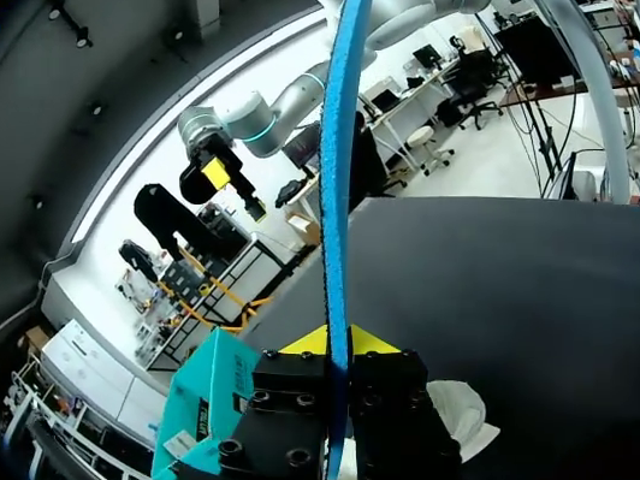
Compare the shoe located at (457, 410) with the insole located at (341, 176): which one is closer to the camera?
In this photo, of the shoe located at (457, 410) and the insole located at (341, 176), the one closer to the camera is the insole.
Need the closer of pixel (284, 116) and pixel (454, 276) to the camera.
Of pixel (454, 276) and pixel (284, 116), the one nearer the lens is pixel (454, 276).
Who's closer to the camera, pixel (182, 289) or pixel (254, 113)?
Of pixel (182, 289) and pixel (254, 113), the one in front from the camera's view is pixel (254, 113).
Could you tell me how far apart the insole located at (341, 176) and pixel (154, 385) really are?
Measured point to point, the insole located at (341, 176) and pixel (154, 385) are 3731 mm apart.
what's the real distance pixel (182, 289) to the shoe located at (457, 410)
Straight-line distance, pixel (182, 289) to the shoe located at (457, 410): 2949 mm.
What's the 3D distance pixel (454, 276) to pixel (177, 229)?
distance from pixel (454, 276) to pixel (177, 229) is roughly 2078 mm
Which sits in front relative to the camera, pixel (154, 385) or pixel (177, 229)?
In the comparison between pixel (154, 385) and pixel (177, 229), the closer to the camera is pixel (177, 229).
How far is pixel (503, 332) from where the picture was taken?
Measured from the camera, pixel (503, 332) is 262 mm away.
